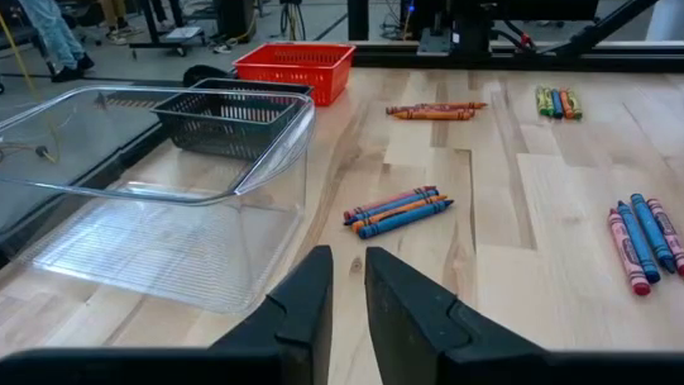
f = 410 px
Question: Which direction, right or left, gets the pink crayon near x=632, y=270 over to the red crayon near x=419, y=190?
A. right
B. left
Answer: B

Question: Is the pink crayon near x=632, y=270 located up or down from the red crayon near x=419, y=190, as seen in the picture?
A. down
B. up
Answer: A

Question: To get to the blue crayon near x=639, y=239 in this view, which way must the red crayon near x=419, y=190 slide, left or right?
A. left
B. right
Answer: B

